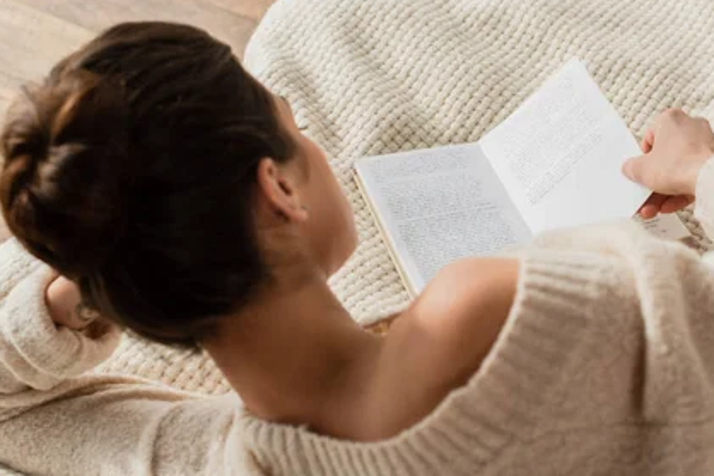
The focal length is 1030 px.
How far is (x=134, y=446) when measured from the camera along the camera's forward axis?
0.91m

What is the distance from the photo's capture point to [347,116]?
3.96ft

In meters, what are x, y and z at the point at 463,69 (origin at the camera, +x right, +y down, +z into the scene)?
(0.13, -0.20, 1.23)

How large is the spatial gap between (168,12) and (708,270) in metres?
1.37

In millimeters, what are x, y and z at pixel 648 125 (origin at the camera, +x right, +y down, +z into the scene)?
(328, -127, 1144)

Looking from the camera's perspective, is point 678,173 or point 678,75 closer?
point 678,173

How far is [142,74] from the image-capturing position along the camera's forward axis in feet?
2.24

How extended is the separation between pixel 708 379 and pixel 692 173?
398 millimetres

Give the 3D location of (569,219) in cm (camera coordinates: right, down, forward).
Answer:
(23, -2, 108)

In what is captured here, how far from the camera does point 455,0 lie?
4.35 feet

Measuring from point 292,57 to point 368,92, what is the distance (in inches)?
4.9

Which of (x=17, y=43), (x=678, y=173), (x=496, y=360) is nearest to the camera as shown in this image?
(x=496, y=360)

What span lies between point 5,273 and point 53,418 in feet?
0.68

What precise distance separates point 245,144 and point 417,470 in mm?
243

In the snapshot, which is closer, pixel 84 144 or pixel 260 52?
pixel 84 144

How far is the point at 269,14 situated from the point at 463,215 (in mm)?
427

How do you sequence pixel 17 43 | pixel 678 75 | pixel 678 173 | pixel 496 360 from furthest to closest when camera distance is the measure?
pixel 17 43 > pixel 678 75 > pixel 678 173 > pixel 496 360

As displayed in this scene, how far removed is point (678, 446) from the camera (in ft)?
2.12

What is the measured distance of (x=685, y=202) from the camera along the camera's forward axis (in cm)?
107

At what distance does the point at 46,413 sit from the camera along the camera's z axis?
0.97m

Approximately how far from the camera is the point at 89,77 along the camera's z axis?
2.19ft

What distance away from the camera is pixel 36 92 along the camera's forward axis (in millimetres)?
684

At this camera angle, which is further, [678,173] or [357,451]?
[678,173]
